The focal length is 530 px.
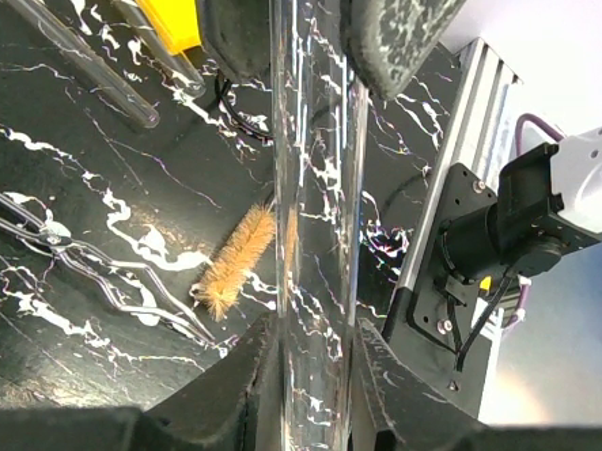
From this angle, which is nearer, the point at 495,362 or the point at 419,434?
the point at 419,434

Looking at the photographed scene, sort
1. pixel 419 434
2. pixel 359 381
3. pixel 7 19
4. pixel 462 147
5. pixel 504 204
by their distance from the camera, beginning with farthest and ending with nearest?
pixel 462 147 > pixel 504 204 > pixel 7 19 > pixel 359 381 > pixel 419 434

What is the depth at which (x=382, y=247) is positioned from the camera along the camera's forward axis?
480 millimetres

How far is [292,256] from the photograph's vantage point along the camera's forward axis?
0.110 m

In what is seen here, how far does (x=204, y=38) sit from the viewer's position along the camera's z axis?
0.308ft

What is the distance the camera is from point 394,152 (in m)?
0.529

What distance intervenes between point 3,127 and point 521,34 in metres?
0.588

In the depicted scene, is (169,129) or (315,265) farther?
(169,129)

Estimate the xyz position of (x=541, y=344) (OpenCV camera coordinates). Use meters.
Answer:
(0.261, 0.129, 0.553)

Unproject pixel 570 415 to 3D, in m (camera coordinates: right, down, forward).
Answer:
(0.289, 0.204, 0.541)

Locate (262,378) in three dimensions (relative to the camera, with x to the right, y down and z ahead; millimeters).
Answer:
(-7, 28, 96)

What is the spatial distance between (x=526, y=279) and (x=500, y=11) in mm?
331

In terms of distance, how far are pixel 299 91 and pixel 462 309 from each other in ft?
1.443

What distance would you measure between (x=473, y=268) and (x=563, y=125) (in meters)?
0.378

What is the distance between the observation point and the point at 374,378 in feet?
0.314

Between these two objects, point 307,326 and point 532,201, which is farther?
point 532,201

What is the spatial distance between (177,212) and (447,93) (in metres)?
0.368

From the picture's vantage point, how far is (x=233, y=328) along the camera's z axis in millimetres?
379

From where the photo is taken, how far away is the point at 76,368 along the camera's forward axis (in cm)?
31.8

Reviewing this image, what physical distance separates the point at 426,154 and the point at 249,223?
242 mm

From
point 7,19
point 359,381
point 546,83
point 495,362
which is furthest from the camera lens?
point 546,83

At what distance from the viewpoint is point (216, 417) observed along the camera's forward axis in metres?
0.077

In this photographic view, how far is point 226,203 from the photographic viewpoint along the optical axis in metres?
0.410
